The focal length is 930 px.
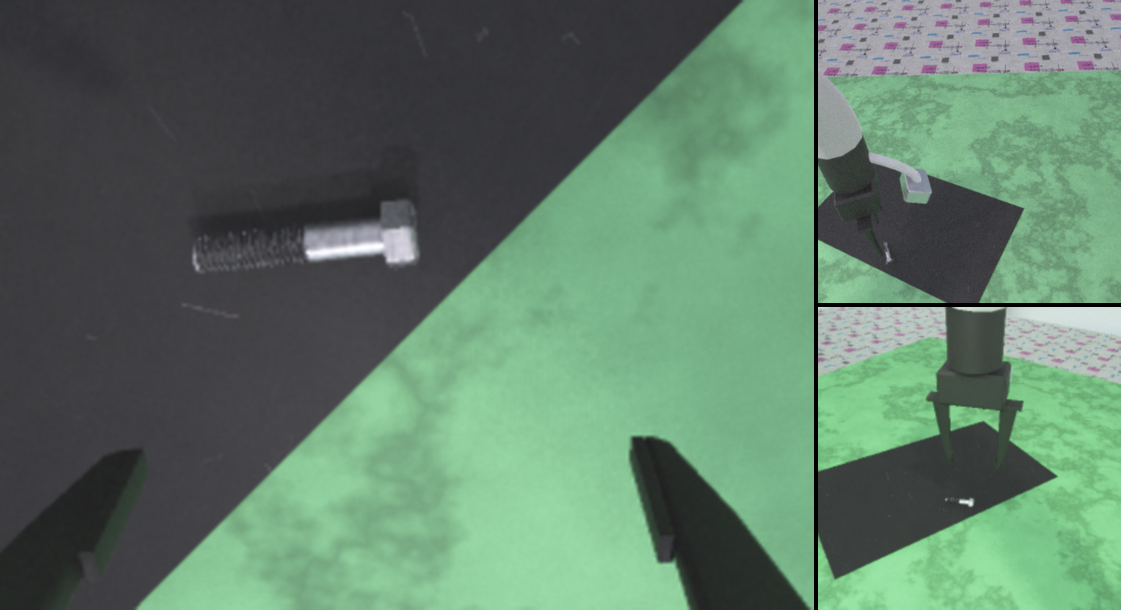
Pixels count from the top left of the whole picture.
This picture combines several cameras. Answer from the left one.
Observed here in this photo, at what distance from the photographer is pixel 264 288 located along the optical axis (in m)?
0.207

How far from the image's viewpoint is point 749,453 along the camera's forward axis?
0.229 metres

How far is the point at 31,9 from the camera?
0.181 metres

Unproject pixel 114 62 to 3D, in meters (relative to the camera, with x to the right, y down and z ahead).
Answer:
(-0.056, -0.047, 0.185)

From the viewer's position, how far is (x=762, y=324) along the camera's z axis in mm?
212

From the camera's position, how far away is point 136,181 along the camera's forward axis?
196 mm

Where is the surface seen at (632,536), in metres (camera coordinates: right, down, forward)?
(0.060, 0.062, 0.242)

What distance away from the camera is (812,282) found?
20.7cm

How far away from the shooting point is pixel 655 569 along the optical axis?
24.7 cm

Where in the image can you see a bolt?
[316, 241]

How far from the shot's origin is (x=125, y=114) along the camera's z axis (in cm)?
19.0
